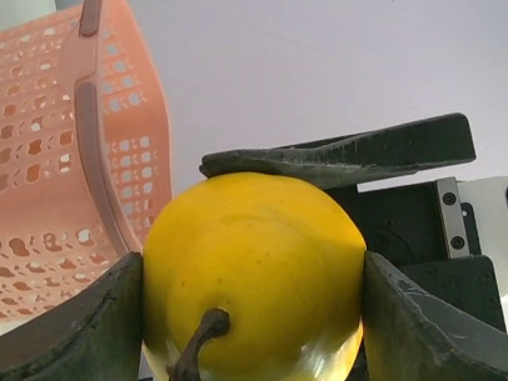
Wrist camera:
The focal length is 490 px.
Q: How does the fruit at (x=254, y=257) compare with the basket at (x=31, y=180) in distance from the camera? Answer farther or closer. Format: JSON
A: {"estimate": "closer"}
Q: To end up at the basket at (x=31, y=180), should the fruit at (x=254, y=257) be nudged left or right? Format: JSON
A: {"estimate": "left"}
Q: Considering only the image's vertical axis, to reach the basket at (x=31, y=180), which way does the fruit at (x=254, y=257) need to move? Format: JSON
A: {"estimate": "up"}
